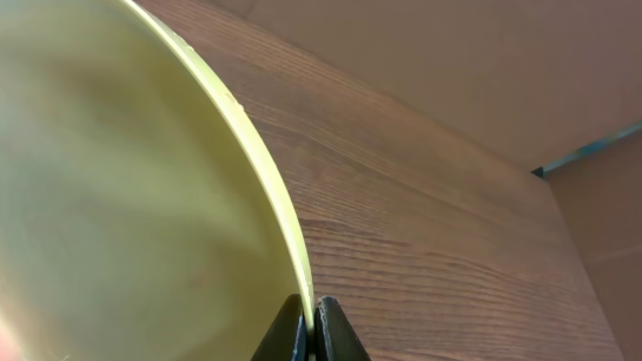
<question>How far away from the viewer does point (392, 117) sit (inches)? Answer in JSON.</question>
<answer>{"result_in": 21.8}</answer>
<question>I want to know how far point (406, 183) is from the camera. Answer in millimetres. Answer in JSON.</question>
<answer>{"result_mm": 498}</answer>
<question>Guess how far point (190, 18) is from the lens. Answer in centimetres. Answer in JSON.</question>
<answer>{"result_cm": 41.2}</answer>
